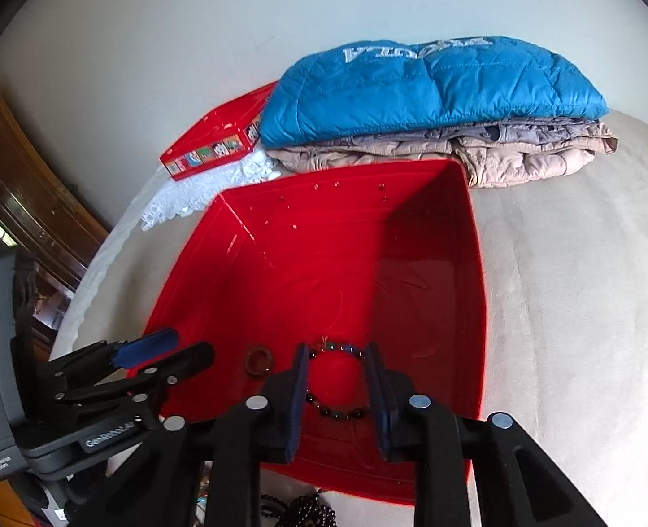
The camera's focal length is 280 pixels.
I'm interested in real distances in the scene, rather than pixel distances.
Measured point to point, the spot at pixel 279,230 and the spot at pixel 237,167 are 7 in apart.
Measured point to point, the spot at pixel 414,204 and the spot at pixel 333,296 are 4 in apart.
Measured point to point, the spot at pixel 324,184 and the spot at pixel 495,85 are 9 in apart.
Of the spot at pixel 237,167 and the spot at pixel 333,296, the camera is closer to the spot at pixel 333,296.
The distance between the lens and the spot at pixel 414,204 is 10 in.
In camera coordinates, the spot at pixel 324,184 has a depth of 10 in.
